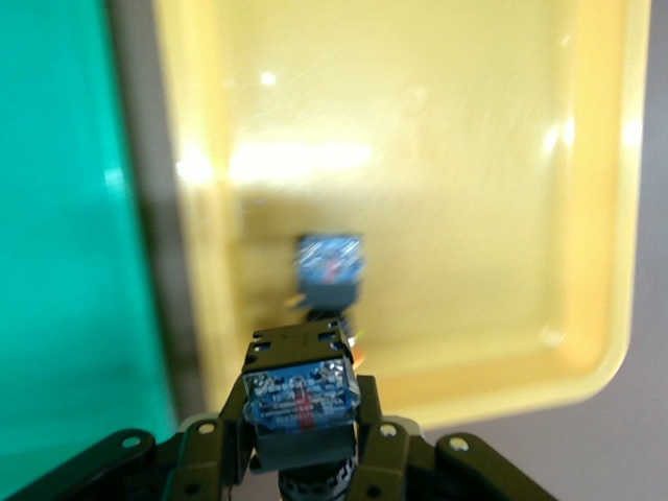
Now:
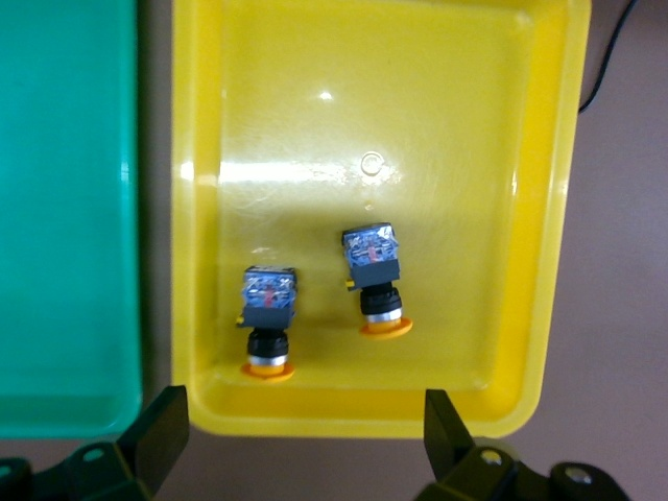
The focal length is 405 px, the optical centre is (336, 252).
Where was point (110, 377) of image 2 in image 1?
[132, 407]
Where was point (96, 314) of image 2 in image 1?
[102, 332]
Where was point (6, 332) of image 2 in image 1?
out of view
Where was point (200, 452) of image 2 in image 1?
hidden
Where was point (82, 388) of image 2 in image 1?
[99, 427]
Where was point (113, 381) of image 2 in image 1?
[137, 411]
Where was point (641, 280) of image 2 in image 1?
out of view
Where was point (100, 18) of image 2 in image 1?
out of view
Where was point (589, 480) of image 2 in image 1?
on the gripper
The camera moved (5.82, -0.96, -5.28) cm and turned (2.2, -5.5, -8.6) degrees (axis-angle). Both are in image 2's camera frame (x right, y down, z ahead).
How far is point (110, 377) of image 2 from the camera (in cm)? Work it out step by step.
In image 1: (132, 407)
Lens distortion: small
Corrected for the turn = (132, 407) rotated by (-2.2, 5.5, 8.6) degrees = (155, 389)
Shift in x = 155 - 110 = 45 px
Pixels from centre = 155 - 336 = -181 px
Depth = (focal length · move right - pixels from centre · move ahead) / shift = (405 · 5.82 - (-181) · (-5.28)) / 45 = (2357.1 - 955.68) / 45 = 1401.42 / 45 = 31.1 cm
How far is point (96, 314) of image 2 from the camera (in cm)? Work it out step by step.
In image 1: (102, 332)
Lens distortion: small
Corrected for the turn = (102, 332) rotated by (-2.2, 5.5, 8.6) degrees = (140, 312)
Shift in x = 140 - 96 = 44 px
Pixels from centre = 140 - 336 = -196 px
Depth = (focal length · move right - pixels from centre · move ahead) / shift = (405 · 5.82 - (-196) · (-5.28)) / 44 = (2357.1 - 1034.88) / 44 = 1322.22 / 44 = 30.1 cm
